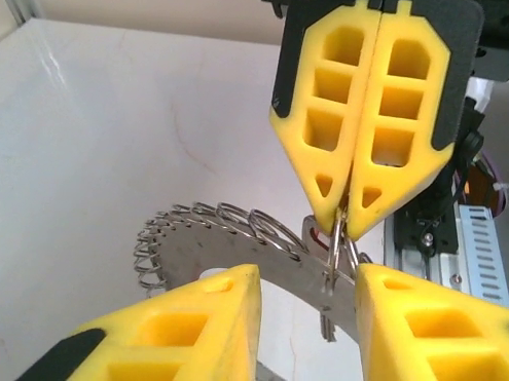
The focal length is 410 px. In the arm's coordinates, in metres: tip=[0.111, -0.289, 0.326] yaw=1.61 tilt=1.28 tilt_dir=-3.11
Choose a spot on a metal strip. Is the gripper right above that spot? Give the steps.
Metal strip: at (487, 278)
Spot straight below the gripper: below the image
Gap right in the image ≈ 0.201 m
Gap up in the image ≈ 0.170 m
Image right, in the arm's axes = (cos(yaw), sin(yaw)) = (cos(1.61), sin(1.61)) = (-0.039, 0.999)
Image up, in the arm's axes = (-sin(yaw), cos(yaw)) = (-0.999, -0.039)
Move = gap right · image right + gap up · image up = 0.201 · (-0.039, 0.999) + 0.170 · (-0.999, -0.039) = (-0.178, 0.194) m
Goal = tip + move = (0.111, -0.289) + (-0.178, 0.194) = (-0.067, -0.095) m
Length of the move = √((-0.178)² + 0.194²) = 0.263 m
Lined up (within 0.02 m)? 0.263 ≥ 0.02, so no
